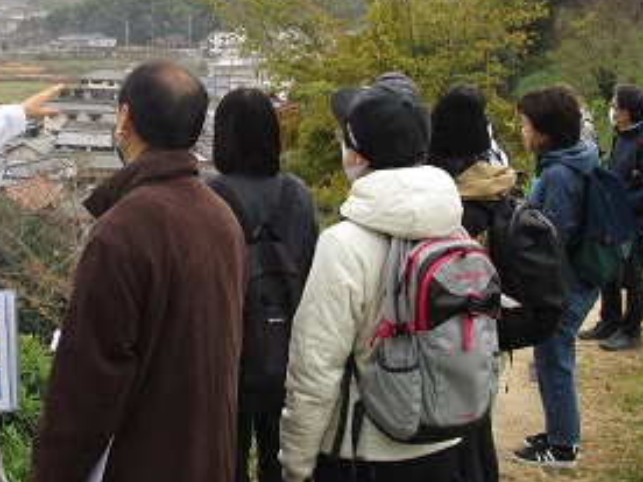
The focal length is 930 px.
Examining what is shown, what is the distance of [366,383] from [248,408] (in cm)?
67

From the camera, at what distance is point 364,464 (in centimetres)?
225

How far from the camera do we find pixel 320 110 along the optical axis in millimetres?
9488

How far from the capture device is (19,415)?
387 centimetres

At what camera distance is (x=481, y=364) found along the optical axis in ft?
7.46

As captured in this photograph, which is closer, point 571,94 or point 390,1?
point 571,94

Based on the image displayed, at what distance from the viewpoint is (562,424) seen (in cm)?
401

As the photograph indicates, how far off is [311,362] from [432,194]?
1.56 feet

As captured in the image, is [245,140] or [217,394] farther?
[245,140]

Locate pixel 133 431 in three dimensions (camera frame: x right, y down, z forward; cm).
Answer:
(-38, 38, 189)

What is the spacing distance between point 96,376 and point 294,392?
0.60 meters

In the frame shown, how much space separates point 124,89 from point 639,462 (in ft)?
9.66

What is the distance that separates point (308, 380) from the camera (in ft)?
7.24

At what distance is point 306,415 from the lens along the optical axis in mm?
2218

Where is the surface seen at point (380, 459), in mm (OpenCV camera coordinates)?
(127, 493, 2243)

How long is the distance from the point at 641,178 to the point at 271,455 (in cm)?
285

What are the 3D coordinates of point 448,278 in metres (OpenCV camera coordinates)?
(0.28, 0.08, 2.16)

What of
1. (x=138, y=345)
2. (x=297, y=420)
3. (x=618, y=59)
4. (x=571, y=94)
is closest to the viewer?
(x=138, y=345)

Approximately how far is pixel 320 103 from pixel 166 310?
7735mm

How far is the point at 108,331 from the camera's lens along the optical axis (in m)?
1.76

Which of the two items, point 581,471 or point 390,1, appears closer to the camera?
point 581,471

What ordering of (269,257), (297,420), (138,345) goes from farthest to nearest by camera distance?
(269,257) > (297,420) > (138,345)

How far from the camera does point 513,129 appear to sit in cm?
1000
